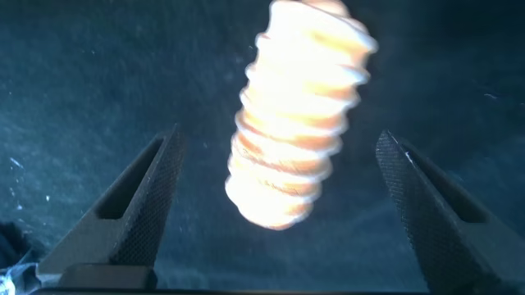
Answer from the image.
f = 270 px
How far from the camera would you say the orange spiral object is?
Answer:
120 mm
